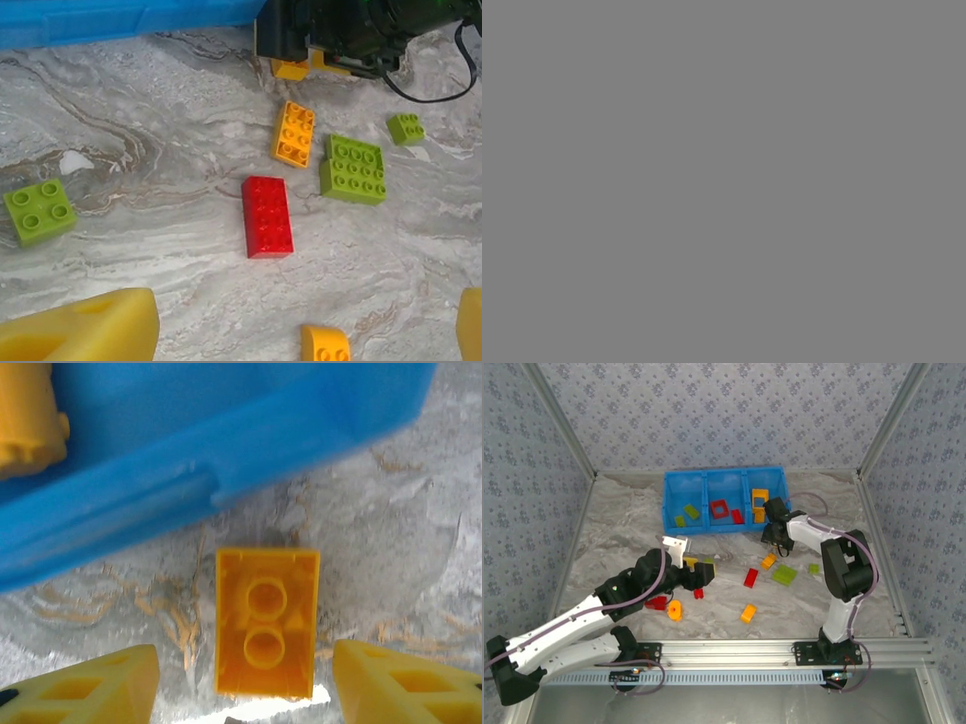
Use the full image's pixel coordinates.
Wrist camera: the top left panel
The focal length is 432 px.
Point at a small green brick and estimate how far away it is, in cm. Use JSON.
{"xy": [405, 128], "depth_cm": 48.3}
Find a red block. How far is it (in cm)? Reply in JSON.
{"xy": [267, 215], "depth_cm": 34.1}
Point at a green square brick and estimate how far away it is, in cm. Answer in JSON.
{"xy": [40, 212], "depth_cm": 26.0}
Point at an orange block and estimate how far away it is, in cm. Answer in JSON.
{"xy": [294, 134], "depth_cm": 39.5}
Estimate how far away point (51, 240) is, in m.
0.27
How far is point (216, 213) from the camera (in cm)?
34.1
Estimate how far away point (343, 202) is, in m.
0.41
